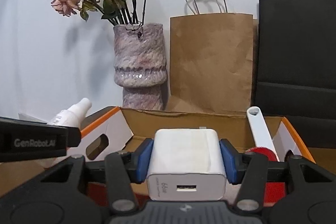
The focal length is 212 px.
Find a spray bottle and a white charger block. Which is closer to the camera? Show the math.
Spray bottle: pixel (72, 112), depth ≈ 19.0 cm
White charger block: pixel (186, 165), depth ≈ 10.5 cm
Comparison: 10.5 < 19.0
Answer: white charger block
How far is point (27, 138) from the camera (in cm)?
8.1
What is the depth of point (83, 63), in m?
0.677
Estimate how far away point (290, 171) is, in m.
0.077
